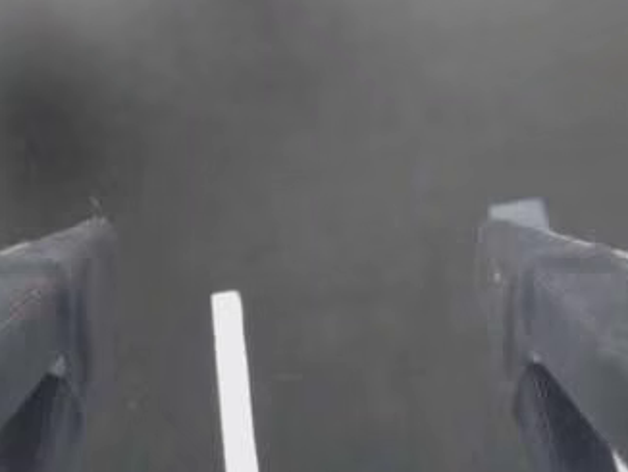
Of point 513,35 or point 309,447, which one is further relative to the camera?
point 513,35

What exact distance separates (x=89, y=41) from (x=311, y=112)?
0.312 feet

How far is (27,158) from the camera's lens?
0.449m

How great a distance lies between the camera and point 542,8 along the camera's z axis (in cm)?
47.3

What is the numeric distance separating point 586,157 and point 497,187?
0.034 meters

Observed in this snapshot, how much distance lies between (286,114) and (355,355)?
10.2 centimetres

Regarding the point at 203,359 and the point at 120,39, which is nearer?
the point at 203,359

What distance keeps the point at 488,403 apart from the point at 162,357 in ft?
0.346

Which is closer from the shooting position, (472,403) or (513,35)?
(472,403)

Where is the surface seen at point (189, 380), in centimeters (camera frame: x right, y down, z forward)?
(-4.0, 4.6, 39.7)

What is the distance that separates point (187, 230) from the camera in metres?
0.428

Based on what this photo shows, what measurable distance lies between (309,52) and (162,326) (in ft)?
0.414

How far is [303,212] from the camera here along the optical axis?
42.9 cm

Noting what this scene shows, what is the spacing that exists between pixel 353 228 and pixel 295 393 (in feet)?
0.212

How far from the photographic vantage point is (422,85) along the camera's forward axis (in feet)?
1.496

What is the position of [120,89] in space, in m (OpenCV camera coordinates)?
(-0.073, -0.055, 0.463)

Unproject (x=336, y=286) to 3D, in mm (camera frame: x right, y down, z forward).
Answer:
(7, 17, 412)

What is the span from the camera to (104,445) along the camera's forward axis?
386 millimetres

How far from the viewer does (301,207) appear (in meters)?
0.430

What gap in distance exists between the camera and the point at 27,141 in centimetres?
45.3

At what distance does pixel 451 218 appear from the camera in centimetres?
42.4
